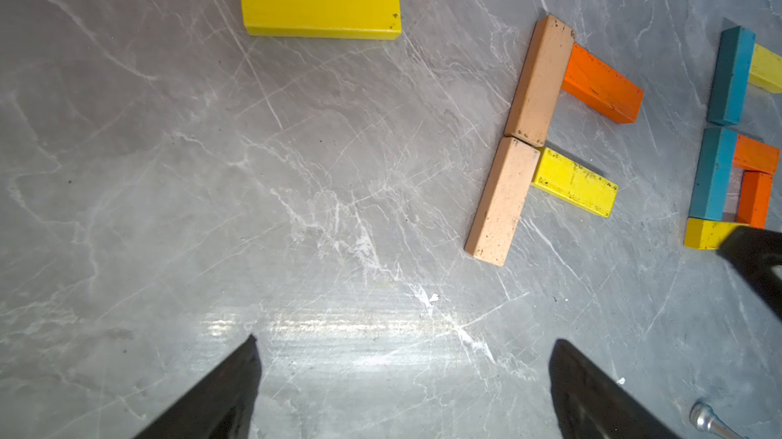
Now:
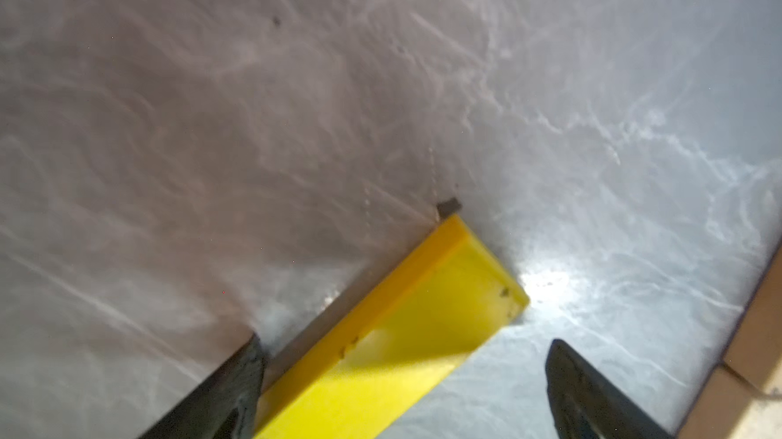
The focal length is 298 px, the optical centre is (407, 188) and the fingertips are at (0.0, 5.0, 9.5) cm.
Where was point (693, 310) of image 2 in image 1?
[488, 95]
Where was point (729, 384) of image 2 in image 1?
[504, 141]
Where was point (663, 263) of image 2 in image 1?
[473, 59]
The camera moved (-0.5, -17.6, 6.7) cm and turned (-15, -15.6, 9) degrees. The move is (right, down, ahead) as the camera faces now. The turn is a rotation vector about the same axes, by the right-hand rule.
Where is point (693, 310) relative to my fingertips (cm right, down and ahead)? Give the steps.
In image 1: (488, 95)
Lens distortion: small
Corrected for the turn = (488, 95) rotated by (15, 15.6, -9) degrees = (577, -43)
Shift in y = -43 - 310 = -353 px
Pixels from centre = -43 - 188 = -231 px
Depth = (focal length * move down - pixels from centre * move ahead) / shift = (298 * (-17.6) - (-231) * 6.7) / (-353) = (-5244.8 - (-1547.7)) / (-353) = -3697.1 / (-353) = 10.5 cm
Right of the camera: about 10.1 cm
Down from the camera: about 4.0 cm
From the fingertips = (right, down, depth) - fingertips = (10.1, 4.0, 10.5) - (0.0, 5.0, 9.5) = (10.1, -1.0, 1.0) cm
Would closing now pinch that exact spot? no
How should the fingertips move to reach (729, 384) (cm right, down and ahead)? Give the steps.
In image 1: (504, 141)
Lens distortion: small
Corrected for the turn = (504, 141) rotated by (15, 15.6, -9) degrees = (602, 15)
Shift in y = 15 - 384 = -369 px
Pixels from centre = 15 - 188 = -173 px
Depth = (focal length * move down - pixels from centre * move ahead) / shift = (298 * (-17.6) - (-173) * 6.7) / (-369) = (-5244.8 - (-1159.1)) / (-369) = -4085.7 / (-369) = 11.1 cm
Right of the camera: about 12.1 cm
Down from the camera: about 6.9 cm
From the fingertips = (right, down, depth) - fingertips = (12.1, 6.9, 11.1) - (0.0, 5.0, 9.5) = (12.1, 1.9, 1.6) cm
Would closing now pinch that exact spot? no
